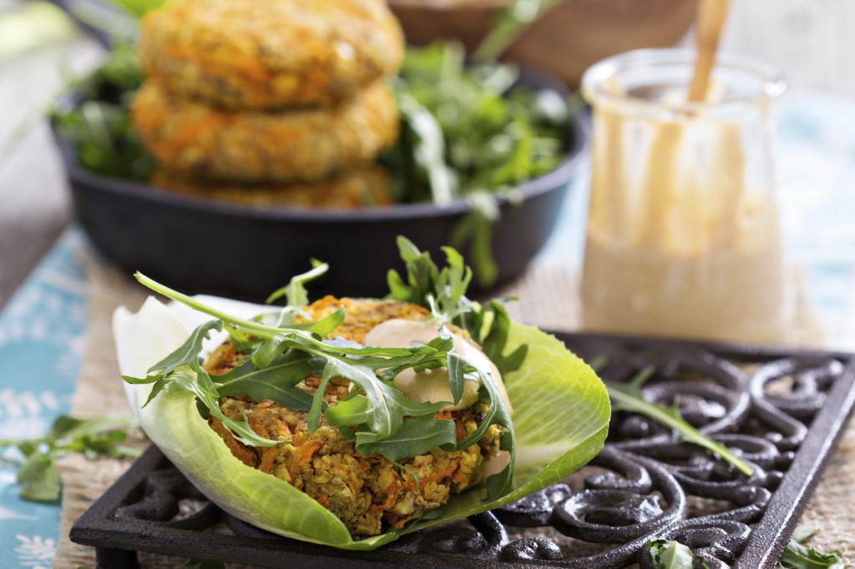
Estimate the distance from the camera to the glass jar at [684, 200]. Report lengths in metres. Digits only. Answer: 0.589
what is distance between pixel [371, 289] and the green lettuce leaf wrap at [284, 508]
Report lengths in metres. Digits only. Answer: 0.222
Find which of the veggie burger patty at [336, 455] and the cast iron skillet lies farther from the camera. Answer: cast iron skillet
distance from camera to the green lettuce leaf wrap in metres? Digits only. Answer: 0.421
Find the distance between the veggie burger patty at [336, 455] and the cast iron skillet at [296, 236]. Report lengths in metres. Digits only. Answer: 0.202
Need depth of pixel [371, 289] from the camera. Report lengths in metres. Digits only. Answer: 0.636
